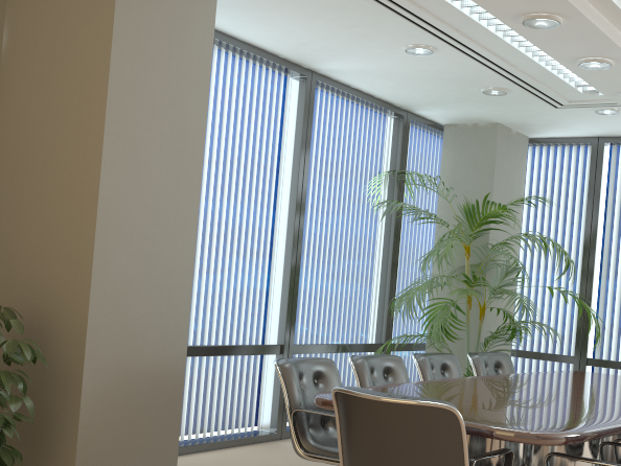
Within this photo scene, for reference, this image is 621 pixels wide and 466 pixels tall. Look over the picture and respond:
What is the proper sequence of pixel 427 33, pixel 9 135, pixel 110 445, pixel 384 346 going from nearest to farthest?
pixel 110 445
pixel 9 135
pixel 427 33
pixel 384 346

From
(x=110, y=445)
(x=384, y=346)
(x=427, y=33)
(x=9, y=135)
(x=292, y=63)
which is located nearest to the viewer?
(x=110, y=445)

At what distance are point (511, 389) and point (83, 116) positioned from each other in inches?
118

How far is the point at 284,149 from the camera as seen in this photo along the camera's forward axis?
25.0ft

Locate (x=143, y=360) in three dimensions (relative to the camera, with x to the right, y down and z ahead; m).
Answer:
(-0.95, 0.73, 5.27)

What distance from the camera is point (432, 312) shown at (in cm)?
870

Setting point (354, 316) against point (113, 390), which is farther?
point (354, 316)

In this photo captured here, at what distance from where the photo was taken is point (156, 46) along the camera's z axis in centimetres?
528

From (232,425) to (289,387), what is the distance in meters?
2.24

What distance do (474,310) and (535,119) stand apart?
195 centimetres

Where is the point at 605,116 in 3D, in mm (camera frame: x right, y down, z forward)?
(2691, -1059, 8382)

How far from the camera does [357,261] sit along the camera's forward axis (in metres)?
8.60

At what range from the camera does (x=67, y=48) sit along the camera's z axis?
17.1 ft

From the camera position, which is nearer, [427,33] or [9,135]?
[9,135]

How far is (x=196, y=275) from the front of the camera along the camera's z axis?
6.73 meters

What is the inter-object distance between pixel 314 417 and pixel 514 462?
121 centimetres

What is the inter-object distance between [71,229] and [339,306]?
3.73m

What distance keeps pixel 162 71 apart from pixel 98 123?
1.78 feet

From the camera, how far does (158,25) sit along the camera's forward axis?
17.4 ft

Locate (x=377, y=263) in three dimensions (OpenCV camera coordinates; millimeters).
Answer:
(654, 301, 8909)

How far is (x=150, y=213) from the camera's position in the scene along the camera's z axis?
17.3 feet

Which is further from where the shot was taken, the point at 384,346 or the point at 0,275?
the point at 384,346

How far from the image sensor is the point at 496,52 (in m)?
6.58
